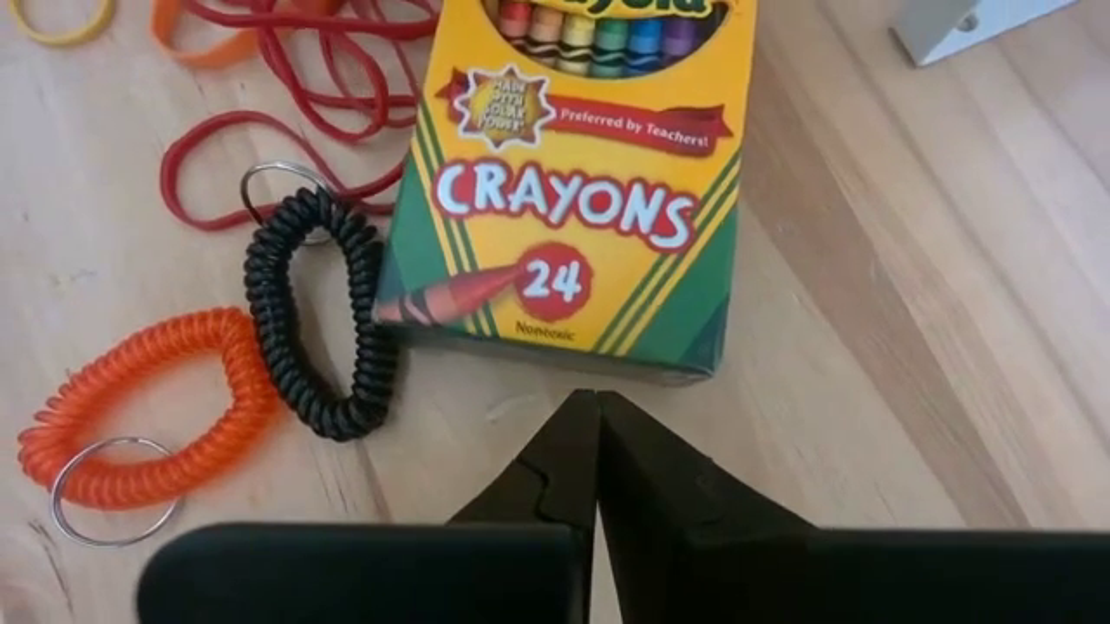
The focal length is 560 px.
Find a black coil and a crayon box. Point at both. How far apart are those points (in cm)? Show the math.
Black coil: pixel (340, 418), depth ≈ 13.5 cm
Crayon box: pixel (561, 252), depth ≈ 11.7 cm
Difference across the image ≈ 6.5 cm
Depth difference = 13.5 − 11.7 = 1.8 cm
Total distance = √(difference across the image² + depth difference²) = √(6.5² + 1.8²) = 6.7 cm
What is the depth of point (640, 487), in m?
0.070
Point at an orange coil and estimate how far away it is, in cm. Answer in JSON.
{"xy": [110, 486], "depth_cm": 13.2}
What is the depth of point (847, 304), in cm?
14.5
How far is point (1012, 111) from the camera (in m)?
0.153
